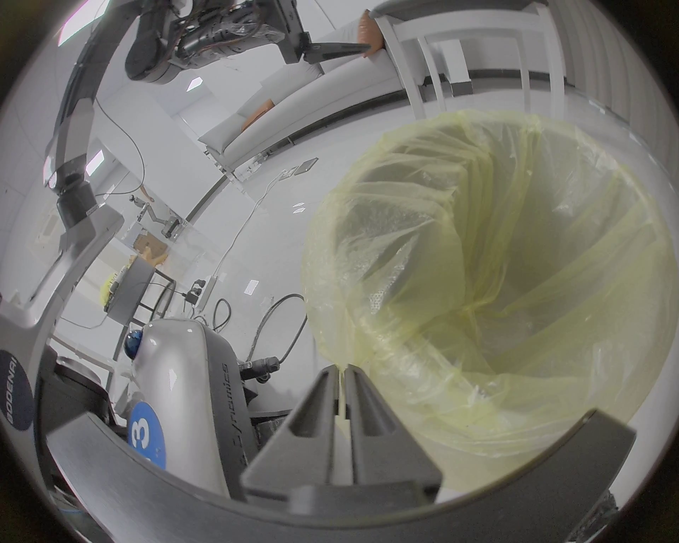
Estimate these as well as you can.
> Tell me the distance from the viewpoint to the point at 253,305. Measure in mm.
502 millimeters
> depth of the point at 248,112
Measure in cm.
171.3 centimeters
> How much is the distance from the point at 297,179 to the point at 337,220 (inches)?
37.6 inches
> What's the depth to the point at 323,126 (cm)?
147.2 centimeters
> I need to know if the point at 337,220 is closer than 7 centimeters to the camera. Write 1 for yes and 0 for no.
0
